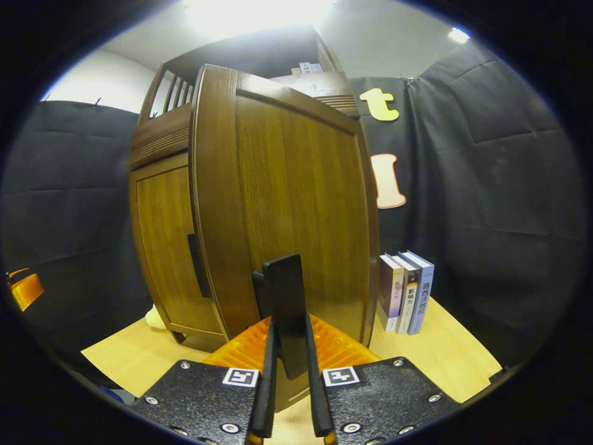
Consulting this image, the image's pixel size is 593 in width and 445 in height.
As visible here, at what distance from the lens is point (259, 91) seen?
0.534ft

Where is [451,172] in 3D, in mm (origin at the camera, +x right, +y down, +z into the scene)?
(671, -251, 643)

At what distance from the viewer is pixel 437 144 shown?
71.2 centimetres

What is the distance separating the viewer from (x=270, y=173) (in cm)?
18.1

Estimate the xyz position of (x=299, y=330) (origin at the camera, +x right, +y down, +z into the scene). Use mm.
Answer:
(3, 94, 133)

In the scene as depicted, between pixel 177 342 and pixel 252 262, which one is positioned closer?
pixel 252 262

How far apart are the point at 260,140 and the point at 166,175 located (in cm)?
31.0

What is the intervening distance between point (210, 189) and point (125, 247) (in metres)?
1.100

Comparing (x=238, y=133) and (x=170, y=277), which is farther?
(x=170, y=277)

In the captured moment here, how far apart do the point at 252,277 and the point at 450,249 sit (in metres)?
0.863

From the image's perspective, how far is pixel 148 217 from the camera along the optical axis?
36.8 centimetres

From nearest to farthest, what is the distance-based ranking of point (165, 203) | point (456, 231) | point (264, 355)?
point (264, 355) < point (165, 203) < point (456, 231)

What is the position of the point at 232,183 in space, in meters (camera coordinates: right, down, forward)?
(-0.051, -0.036, 0.149)

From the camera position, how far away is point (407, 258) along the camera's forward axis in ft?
1.716

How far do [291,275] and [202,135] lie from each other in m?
0.136

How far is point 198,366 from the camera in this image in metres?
0.059

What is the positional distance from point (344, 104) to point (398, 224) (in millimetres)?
859

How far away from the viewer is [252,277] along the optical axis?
15.7 cm

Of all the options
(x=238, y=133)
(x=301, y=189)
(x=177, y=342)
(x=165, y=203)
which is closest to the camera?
(x=238, y=133)

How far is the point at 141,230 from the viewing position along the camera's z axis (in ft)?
1.227

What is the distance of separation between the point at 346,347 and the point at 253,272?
3.96 inches

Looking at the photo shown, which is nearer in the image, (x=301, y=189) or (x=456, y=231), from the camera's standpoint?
(x=301, y=189)

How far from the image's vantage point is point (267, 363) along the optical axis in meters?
0.077
